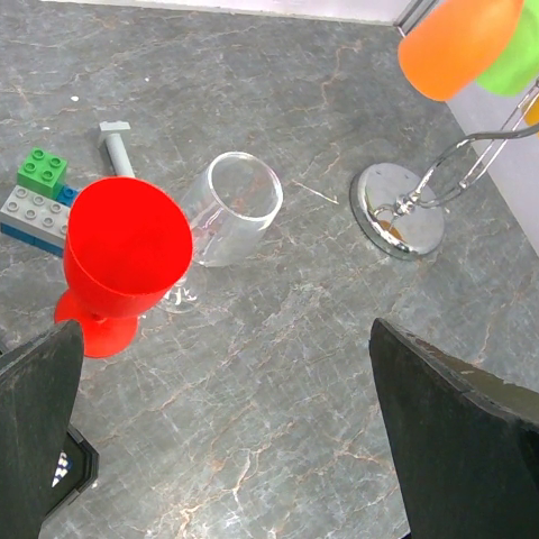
If you rotated this photo by 180 degrees, would the grey bolt at (110,128) be the higher of the two, compared with the red plastic goblet?
a: yes
b: no
b: no
If I add a logo on one half, which half makes it overlap the red plastic goblet, left or right?
a: right
b: left
b: left
